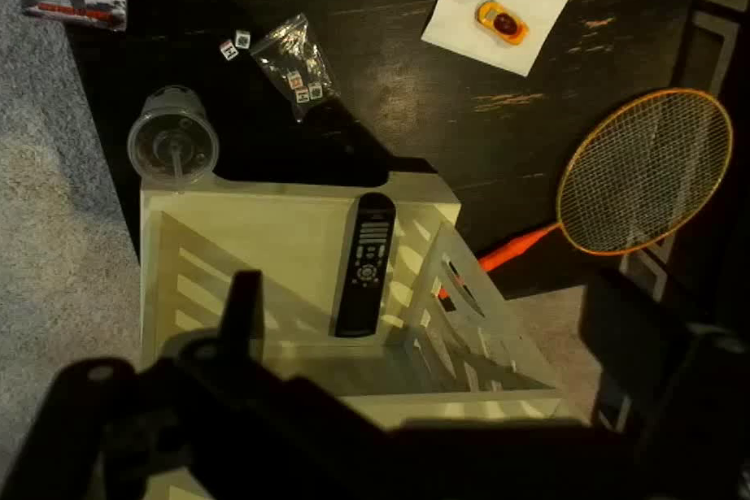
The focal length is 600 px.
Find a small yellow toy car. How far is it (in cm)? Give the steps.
Pixel: (498, 19)
Edges: (479, 6), (523, 37)
Span in pixels = √((523 − 479)² + (37 − 6)²) = 54 px
True span ≈ 7.1 cm
Depth = focal length × true span / span in pixels = 600 × 7.1 / 54 = 78.9 cm
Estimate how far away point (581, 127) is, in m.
0.880
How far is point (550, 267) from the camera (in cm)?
102.7
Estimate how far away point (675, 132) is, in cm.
90.8
